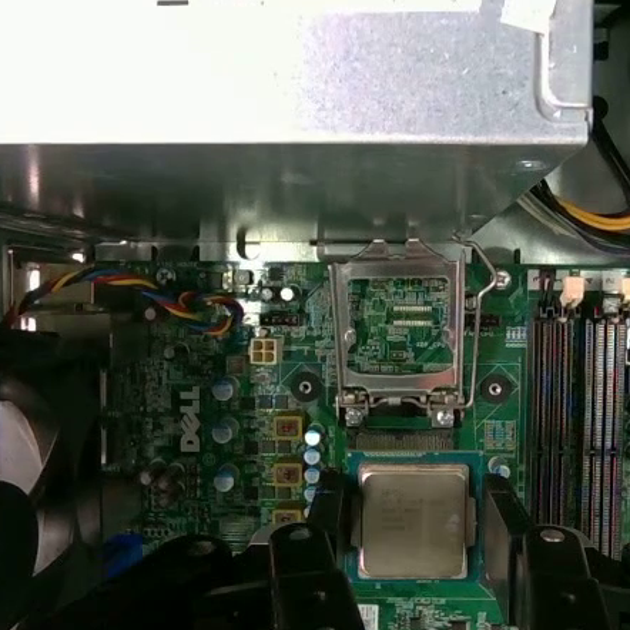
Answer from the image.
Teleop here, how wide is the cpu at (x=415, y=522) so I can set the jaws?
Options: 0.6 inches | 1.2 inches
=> 1.2 inches
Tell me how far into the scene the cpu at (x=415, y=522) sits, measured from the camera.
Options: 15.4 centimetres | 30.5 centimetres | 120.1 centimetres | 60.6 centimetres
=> 15.4 centimetres
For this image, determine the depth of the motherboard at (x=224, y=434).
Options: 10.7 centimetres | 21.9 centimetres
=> 21.9 centimetres
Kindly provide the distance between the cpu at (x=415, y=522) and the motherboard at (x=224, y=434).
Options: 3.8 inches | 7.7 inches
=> 3.8 inches
